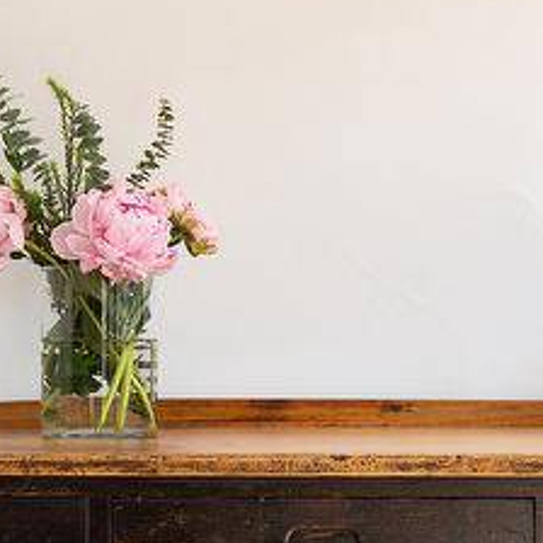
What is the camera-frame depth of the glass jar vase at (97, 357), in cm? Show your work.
Edges: (77, 272), (77, 436)
Real size parallel to the image plane ≈ 19.7 cm
Size in the image = 436 - 272 = 164 px
Focal length ≈ 1740 px
Distance from the camera = focal length * real size / size in the image = 1740 * 19.7 / 164 = 209.0 cm
